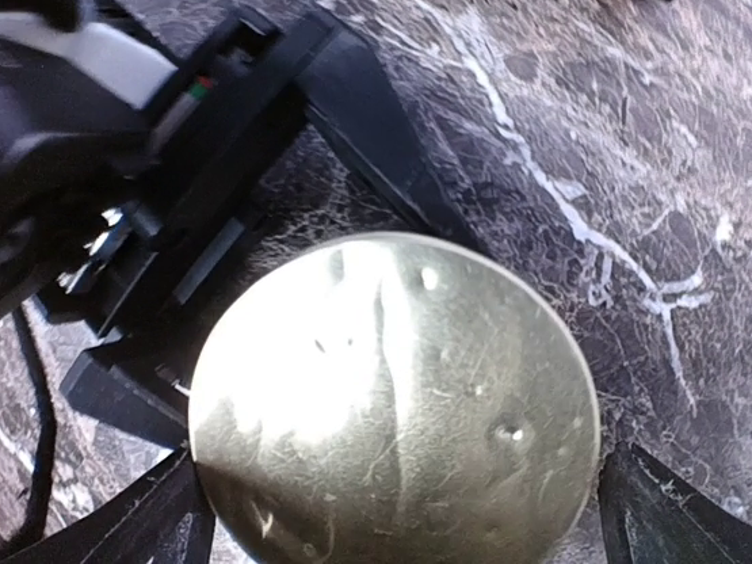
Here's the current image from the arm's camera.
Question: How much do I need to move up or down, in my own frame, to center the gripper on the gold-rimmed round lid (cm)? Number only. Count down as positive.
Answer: -2.7

